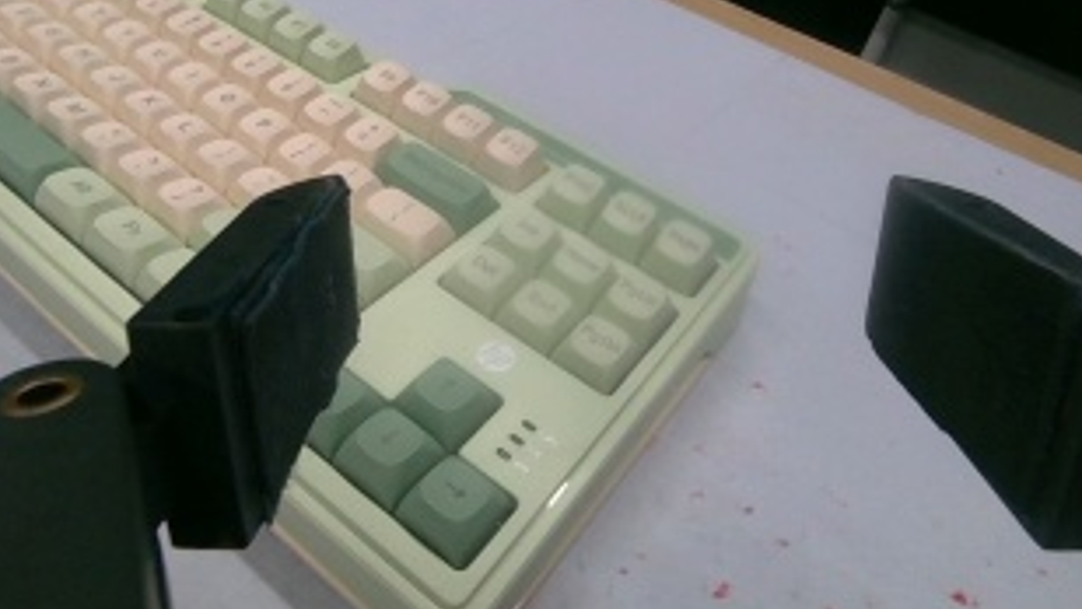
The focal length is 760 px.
the arrow keys at (414, 456) distance from viewpoint: 6 inches
